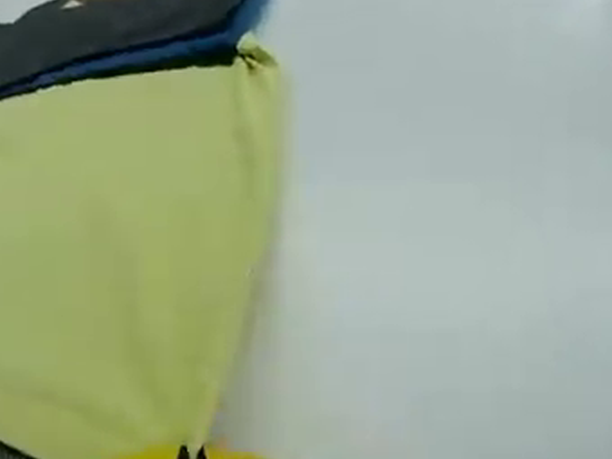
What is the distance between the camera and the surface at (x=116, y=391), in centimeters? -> Approximately 12.8 centimeters.
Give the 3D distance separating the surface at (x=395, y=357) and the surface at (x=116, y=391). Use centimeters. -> It's about 11.4 centimeters.
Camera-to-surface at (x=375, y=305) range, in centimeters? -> 15.6 centimeters.
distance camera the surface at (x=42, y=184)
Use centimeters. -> Somewhere near 18.0 centimeters.
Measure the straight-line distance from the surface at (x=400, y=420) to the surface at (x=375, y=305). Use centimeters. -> They're about 4.8 centimeters apart.
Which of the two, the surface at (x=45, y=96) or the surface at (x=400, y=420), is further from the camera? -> I'd go with the surface at (x=45, y=96).
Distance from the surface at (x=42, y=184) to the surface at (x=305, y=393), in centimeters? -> Looks like 18.2 centimeters.
